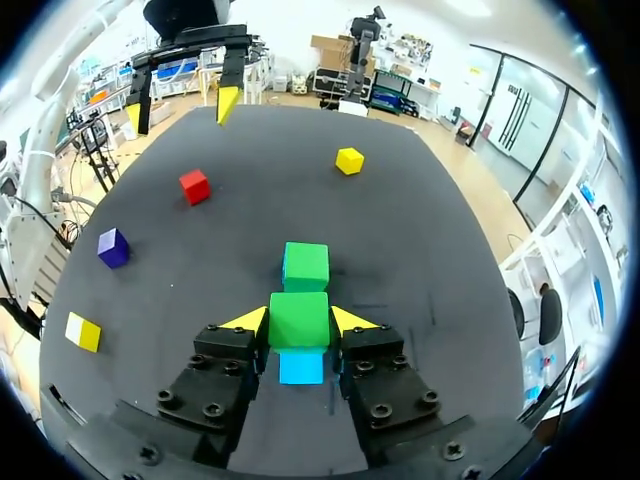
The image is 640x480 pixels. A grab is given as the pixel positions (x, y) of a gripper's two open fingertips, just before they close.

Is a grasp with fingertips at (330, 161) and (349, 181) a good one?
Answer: No

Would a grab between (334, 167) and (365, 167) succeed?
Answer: Yes

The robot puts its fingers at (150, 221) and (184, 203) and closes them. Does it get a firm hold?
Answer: No

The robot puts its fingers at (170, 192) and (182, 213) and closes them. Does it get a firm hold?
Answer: No

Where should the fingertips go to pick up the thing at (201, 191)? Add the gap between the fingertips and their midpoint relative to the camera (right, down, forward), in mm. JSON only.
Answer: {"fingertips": [[178, 200], [212, 183]], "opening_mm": 54, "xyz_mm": [-148, -56, 251]}

